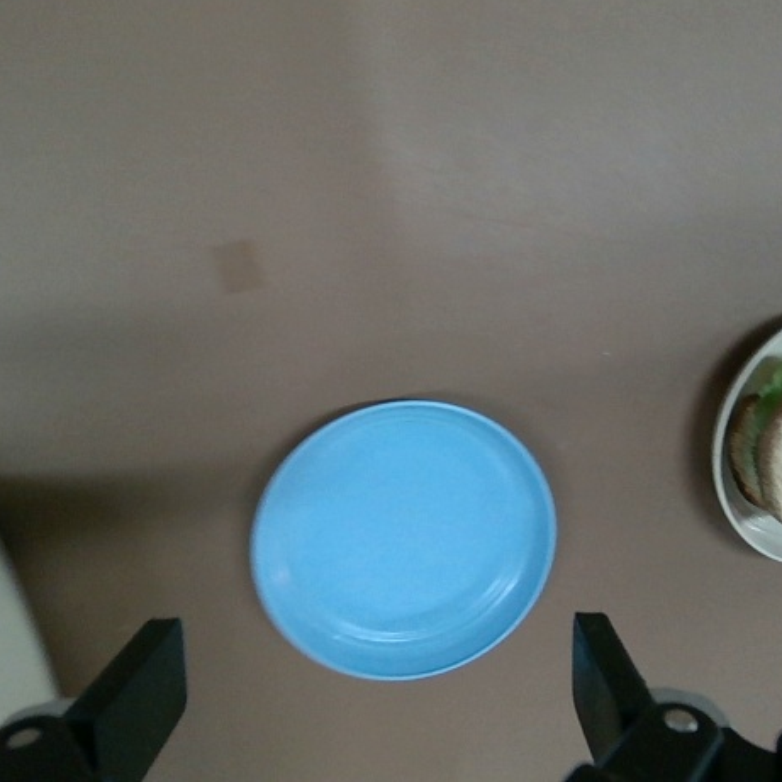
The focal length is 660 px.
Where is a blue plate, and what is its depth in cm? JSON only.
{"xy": [406, 523], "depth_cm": 44.6}
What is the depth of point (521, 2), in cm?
39.4
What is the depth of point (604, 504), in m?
0.477
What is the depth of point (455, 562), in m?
0.458
